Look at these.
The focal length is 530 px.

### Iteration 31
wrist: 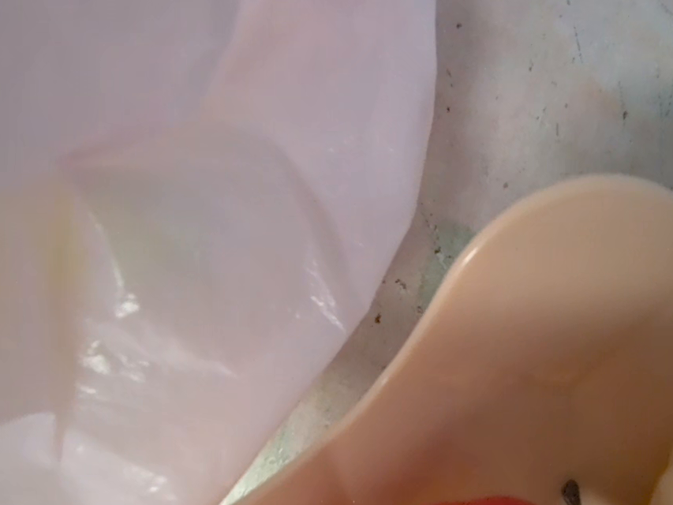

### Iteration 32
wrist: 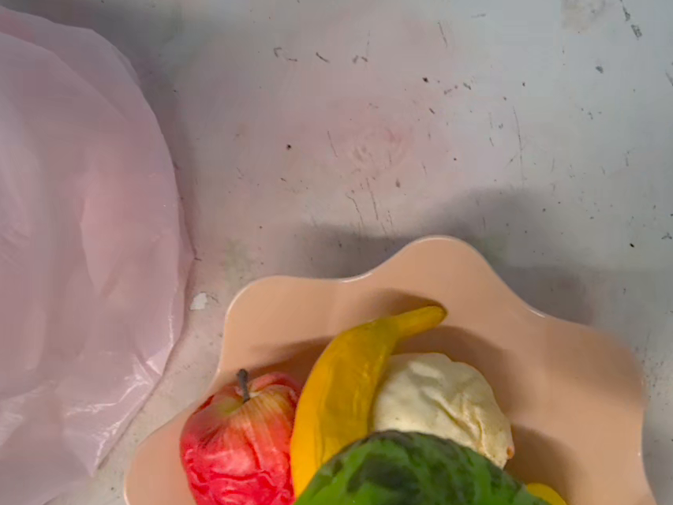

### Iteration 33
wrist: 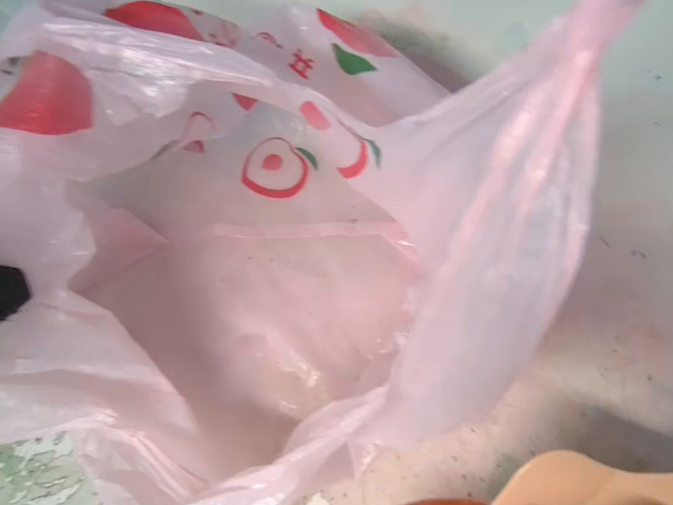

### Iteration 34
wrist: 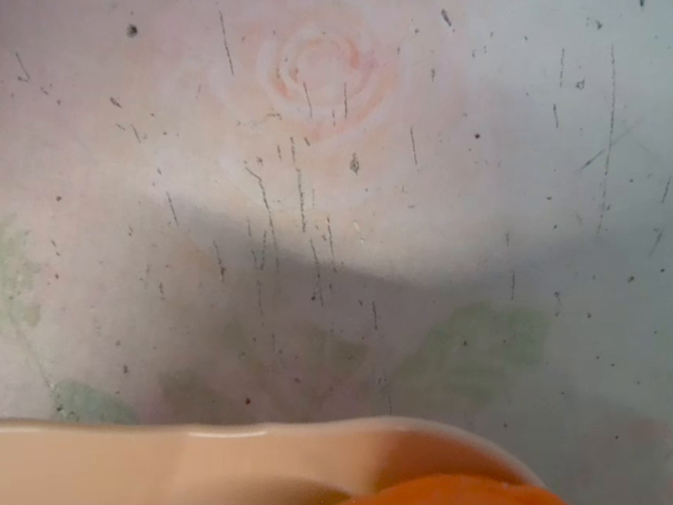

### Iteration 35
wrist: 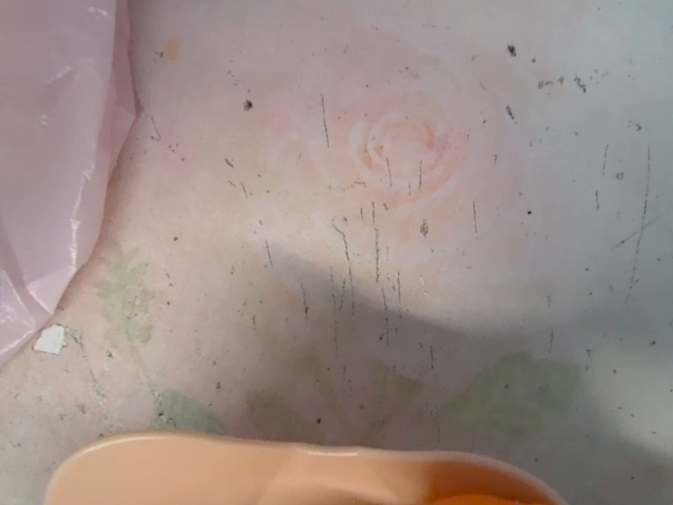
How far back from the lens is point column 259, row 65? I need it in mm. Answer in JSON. {"estimate_mm": 212}
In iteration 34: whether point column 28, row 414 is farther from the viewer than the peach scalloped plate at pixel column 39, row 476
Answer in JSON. {"estimate": true}
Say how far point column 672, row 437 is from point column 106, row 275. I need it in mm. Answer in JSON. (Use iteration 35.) {"estimate_mm": 213}
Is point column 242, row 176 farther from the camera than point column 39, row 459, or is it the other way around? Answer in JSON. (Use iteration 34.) {"estimate": "point column 242, row 176"}
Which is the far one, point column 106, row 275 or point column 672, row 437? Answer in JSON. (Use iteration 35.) {"estimate": "point column 106, row 275"}
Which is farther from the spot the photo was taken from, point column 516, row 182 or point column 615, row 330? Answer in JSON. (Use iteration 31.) {"estimate": "point column 516, row 182"}
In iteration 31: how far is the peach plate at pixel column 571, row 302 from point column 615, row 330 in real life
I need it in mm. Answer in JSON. {"estimate_mm": 17}
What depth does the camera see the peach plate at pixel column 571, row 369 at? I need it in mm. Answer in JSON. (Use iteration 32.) {"estimate_mm": 235}
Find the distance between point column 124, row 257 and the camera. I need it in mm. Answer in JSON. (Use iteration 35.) {"estimate_mm": 213}
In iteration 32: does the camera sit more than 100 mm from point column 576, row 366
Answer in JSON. {"estimate": true}
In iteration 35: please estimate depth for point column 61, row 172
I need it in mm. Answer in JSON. {"estimate_mm": 221}
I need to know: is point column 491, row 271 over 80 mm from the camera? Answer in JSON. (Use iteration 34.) {"estimate": true}
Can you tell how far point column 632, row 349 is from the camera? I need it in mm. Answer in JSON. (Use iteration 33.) {"estimate_mm": 325}
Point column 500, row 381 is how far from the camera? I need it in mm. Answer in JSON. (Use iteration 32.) {"estimate_mm": 265}
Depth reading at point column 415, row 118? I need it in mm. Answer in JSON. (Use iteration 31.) {"estimate_mm": 160}
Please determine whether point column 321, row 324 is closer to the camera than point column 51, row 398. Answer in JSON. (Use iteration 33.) {"estimate": false}
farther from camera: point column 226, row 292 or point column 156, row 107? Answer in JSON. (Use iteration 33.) {"estimate": "point column 226, row 292"}
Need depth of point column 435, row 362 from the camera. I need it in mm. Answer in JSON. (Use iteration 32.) {"estimate_mm": 241}
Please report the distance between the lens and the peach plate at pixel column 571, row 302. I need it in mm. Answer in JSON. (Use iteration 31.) {"estimate_mm": 97}
